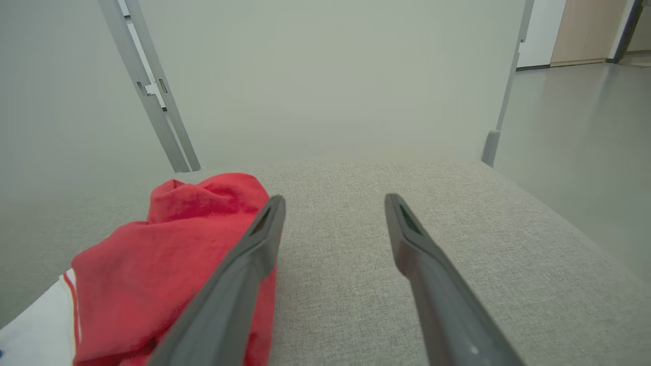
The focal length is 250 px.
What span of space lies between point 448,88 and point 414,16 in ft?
0.753

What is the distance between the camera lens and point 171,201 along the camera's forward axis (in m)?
0.148

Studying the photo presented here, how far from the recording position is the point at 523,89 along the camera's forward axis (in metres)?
2.760

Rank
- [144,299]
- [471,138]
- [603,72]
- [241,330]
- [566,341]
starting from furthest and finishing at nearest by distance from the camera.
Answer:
[603,72]
[471,138]
[566,341]
[144,299]
[241,330]

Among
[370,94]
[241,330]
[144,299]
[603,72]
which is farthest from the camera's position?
[603,72]

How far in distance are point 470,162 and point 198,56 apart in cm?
66.0

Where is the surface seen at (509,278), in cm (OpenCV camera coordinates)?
(16.5, 8.5, 21.9)

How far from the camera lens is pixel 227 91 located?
673mm

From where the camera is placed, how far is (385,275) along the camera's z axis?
0.229m

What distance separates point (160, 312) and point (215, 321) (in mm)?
99

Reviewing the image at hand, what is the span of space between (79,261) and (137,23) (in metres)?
0.656

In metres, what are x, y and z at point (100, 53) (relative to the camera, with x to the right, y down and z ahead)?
(-0.545, -0.317, 0.585)

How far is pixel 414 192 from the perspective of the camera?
338mm

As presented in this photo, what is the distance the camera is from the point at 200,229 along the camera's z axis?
142 millimetres

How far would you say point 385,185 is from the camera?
35.6 cm

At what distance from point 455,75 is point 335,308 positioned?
0.764 metres

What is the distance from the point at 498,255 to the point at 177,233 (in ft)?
0.898

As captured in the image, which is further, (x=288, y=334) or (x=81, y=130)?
(x=81, y=130)

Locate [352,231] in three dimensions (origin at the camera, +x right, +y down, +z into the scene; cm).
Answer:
(3.1, 5.4, 28.0)

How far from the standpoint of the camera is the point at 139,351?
0.134 m

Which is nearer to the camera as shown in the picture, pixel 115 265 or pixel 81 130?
pixel 115 265

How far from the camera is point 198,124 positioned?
2.323 ft

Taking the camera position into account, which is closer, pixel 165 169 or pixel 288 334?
pixel 288 334
